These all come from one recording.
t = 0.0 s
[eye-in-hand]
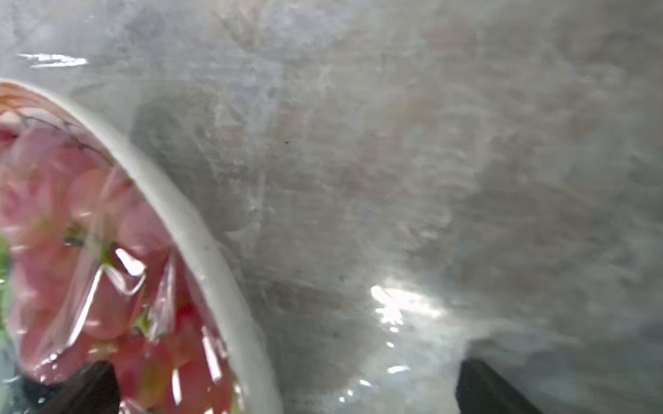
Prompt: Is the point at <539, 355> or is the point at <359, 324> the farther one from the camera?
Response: The point at <359, 324> sits farther back.

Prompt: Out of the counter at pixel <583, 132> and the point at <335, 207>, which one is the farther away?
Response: It would be the point at <335, 207>.

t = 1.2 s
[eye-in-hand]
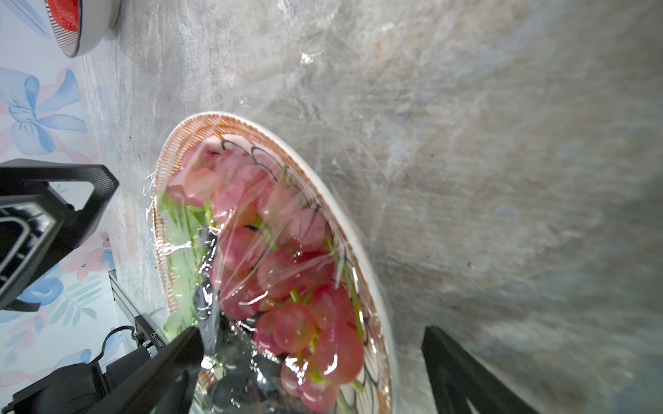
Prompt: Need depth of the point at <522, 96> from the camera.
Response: About 7.5 cm.

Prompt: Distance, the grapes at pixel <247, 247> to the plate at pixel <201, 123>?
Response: About 7.1 cm apart.

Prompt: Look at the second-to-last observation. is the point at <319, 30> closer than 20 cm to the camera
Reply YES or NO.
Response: YES

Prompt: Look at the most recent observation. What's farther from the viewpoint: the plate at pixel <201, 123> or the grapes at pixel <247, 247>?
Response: The plate sits farther back.

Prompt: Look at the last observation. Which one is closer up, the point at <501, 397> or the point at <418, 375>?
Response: The point at <501, 397>, it seems.

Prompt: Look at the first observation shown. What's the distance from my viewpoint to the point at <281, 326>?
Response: Around 13.4 cm.

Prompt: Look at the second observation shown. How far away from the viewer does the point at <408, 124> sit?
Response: Maybe 9.7 cm.

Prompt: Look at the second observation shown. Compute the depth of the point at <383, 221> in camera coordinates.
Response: Around 11.1 cm.

